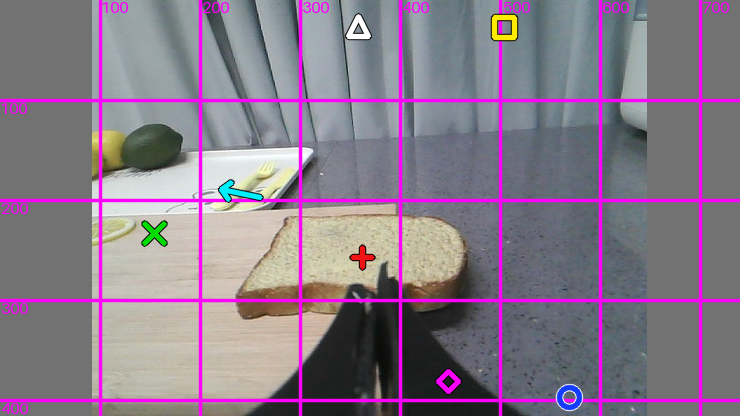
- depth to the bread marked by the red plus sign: 288 millimeters
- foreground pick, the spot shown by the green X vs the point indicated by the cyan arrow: the spot shown by the green X
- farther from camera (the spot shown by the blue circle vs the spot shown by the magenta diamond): the spot shown by the blue circle
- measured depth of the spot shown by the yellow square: 654 millimeters
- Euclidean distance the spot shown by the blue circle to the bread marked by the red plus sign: 140 millimeters
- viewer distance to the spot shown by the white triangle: 694 millimeters
